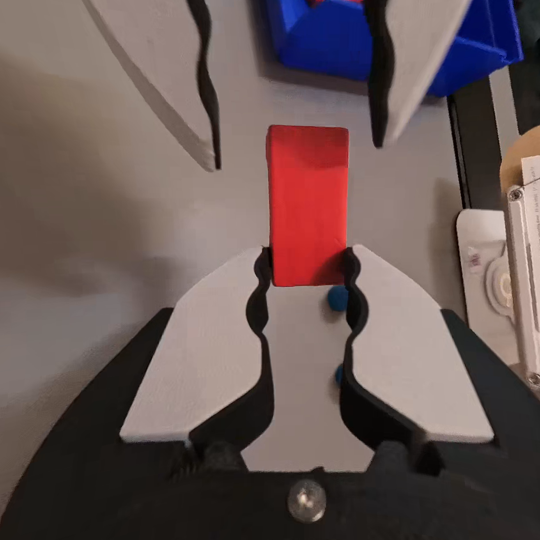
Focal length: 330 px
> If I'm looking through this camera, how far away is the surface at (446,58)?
Around 348 millimetres.
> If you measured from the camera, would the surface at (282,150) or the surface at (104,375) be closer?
The surface at (104,375).
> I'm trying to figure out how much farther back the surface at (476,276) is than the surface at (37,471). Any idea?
Around 368 millimetres.
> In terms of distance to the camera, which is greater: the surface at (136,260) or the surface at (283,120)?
The surface at (283,120).
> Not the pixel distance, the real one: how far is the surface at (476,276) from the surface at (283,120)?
Around 330 millimetres.
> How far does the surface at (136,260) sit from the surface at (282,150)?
Around 198 millimetres.
